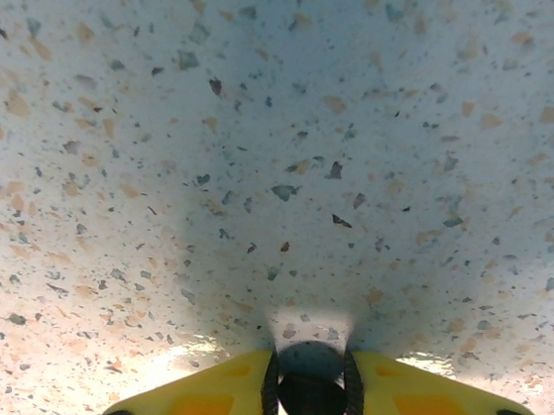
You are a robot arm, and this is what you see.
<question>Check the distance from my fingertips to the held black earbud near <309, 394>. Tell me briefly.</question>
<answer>The separation between the fingertips and the held black earbud near <309, 394> measures 0.6 cm.</answer>
